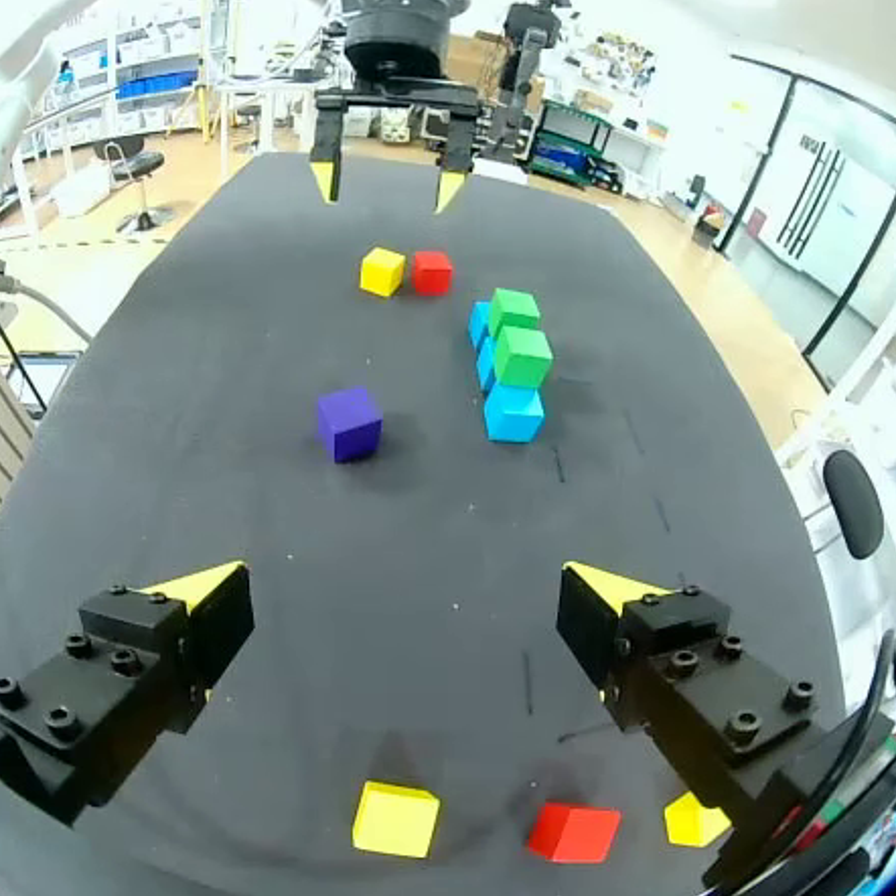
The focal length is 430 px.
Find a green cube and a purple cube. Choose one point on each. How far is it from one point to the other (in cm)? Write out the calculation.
Green cube: pixel (521, 353), depth ≈ 26.5 cm
Purple cube: pixel (351, 418), depth ≈ 24.6 cm
Difference in the image plane ≈ 11.2 cm
Depth difference = 26.5 − 24.6 = 1.9 cm
Distance = √(difference in the image plane² + depth difference²) = √(11.2² + 1.9²) = 11.4 cm
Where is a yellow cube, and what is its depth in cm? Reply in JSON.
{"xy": [382, 266], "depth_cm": 36.0}
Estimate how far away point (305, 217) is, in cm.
46.4
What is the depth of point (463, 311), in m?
0.386
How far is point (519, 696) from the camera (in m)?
0.186
